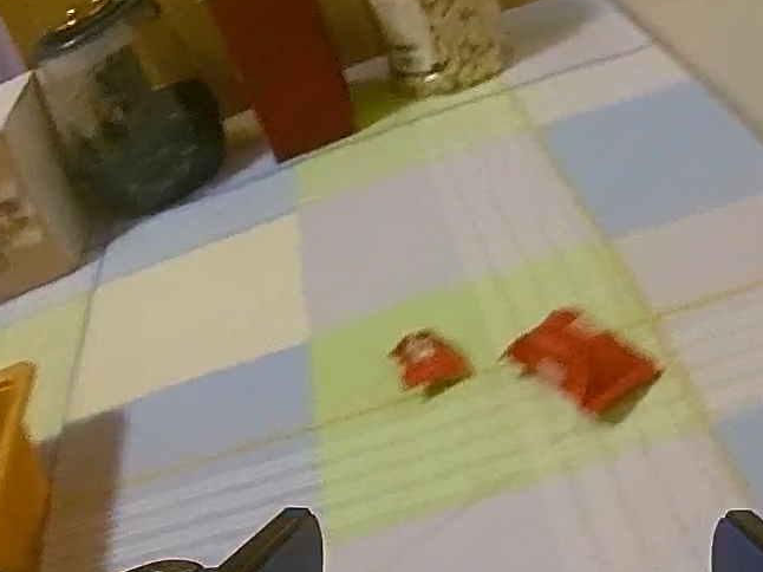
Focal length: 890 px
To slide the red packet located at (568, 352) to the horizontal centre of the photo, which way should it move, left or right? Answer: left
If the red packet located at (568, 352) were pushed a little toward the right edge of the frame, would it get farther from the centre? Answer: yes
